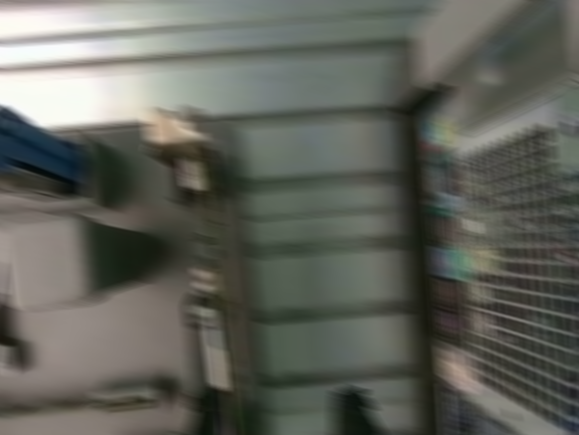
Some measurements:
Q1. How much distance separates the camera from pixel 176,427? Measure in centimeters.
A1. 28.6 cm.

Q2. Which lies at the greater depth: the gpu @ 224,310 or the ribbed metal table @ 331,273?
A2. The ribbed metal table.

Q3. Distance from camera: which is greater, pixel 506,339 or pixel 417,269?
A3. Pixel 417,269.

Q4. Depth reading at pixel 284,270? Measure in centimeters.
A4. 30.6 cm.

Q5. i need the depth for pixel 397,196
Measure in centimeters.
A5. 31.3 cm.

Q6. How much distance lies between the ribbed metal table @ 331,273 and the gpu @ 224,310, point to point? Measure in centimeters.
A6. 9.4 cm.

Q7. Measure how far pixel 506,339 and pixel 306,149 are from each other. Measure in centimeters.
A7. 15.4 cm.

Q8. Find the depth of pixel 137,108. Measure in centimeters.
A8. 30.2 cm.

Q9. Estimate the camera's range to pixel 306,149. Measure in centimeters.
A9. 31.0 cm.

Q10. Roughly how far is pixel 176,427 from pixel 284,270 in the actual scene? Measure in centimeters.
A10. 11.5 cm.

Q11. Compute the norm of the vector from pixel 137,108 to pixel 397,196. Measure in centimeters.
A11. 16.6 cm.

